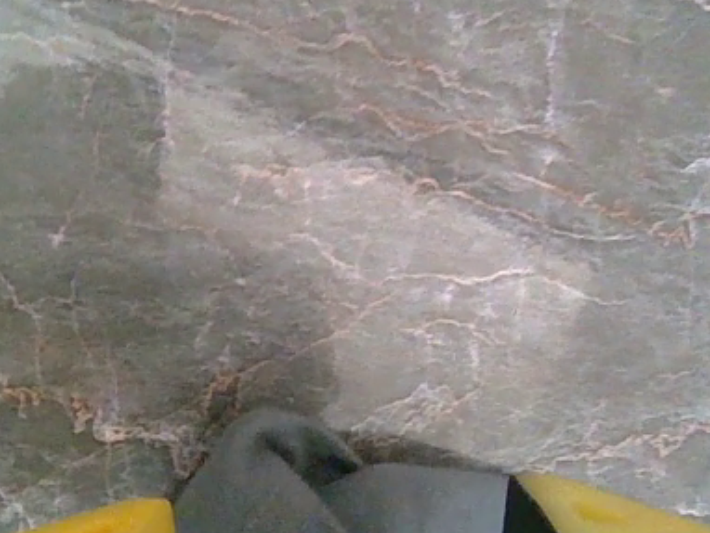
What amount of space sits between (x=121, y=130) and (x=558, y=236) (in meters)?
0.081

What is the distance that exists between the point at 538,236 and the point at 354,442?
51 millimetres

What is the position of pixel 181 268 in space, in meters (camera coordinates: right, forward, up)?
(-0.027, 0.114, 0.000)

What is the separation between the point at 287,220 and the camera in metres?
0.119

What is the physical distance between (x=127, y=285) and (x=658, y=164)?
104mm

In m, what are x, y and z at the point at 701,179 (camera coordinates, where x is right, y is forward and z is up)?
(0.071, 0.150, 0.018)

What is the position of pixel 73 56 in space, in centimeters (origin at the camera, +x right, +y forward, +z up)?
(-4.1, 10.3, 3.0)

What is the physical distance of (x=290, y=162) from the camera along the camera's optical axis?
118 millimetres

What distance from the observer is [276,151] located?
117 mm

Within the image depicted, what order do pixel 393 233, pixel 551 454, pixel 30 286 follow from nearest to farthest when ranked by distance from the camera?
pixel 30 286 → pixel 393 233 → pixel 551 454

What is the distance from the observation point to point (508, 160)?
0.133 m

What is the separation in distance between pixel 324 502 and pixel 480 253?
0.168ft

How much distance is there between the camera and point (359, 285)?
126 millimetres

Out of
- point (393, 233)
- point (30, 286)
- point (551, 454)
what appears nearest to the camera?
point (30, 286)

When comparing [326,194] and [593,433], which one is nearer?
[326,194]

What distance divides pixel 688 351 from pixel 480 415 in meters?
0.051

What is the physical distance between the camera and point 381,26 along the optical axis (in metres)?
0.120

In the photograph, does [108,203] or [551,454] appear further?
[551,454]

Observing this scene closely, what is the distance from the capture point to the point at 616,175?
142 millimetres

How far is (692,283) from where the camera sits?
0.154m

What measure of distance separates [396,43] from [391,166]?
0.067ft

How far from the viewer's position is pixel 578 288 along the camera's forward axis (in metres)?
0.143
